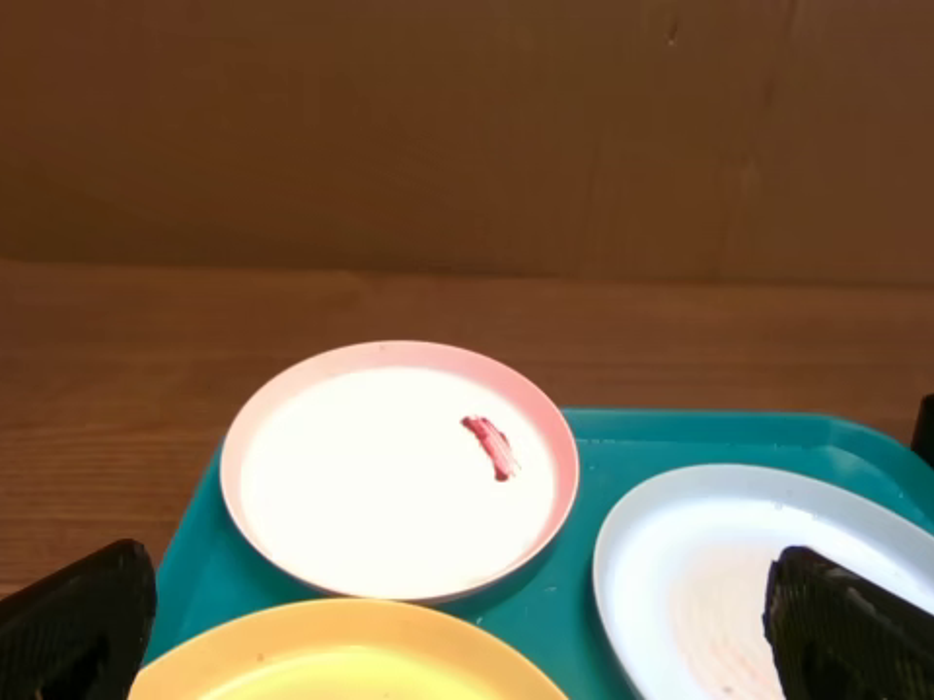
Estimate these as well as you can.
What is the two-direction offset between the gripper axis and the yellow-green plate @ [339, 648]? (in mm) No need to be exact. Use signs: + is left and up.
(+49, -148)
depth of the white plate @ [699, 527]
(in mm) No need to be exact.
325
How far away along the pointing direction is the yellow-green plate @ [339, 648] from the gripper fingertips? (in mm) No need to be exact.
105
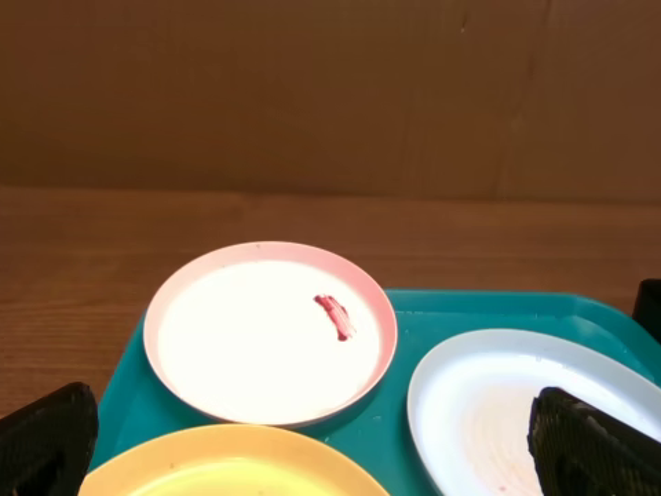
What is the two-direction offset between the gripper axis and the yellow-green plate @ [227, 459]? (in mm) No need to be exact. Count left and up as positive.
(+49, -148)
depth of the yellow-green plate @ [227, 459]
(in mm) No need to be exact.
254
How far away along the pointing direction is the white plate @ [482, 374] from the gripper fingertips? (in mm) No need to be exact.
181
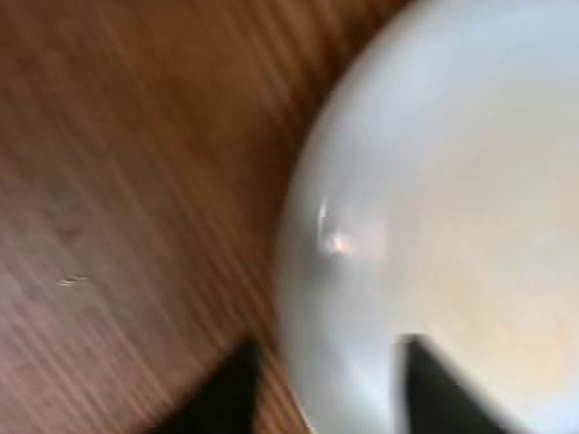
What is the two-direction offset between the gripper axis and the white plate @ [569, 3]? (in mm) No need to be exact. Positive means left and up.
(-69, +70)
depth of the white plate
(in mm) No need to be exact.
122
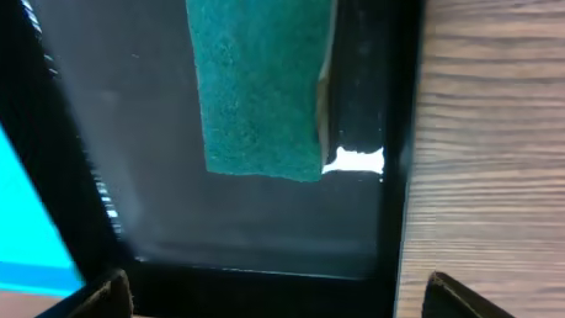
What is the two-direction offset between the gripper axis and the green sponge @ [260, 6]? (in mm) No need to be exact. Use signs: + is left and up.
(+6, +57)
depth of the black tray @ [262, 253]
(in mm) No need to be exact.
260
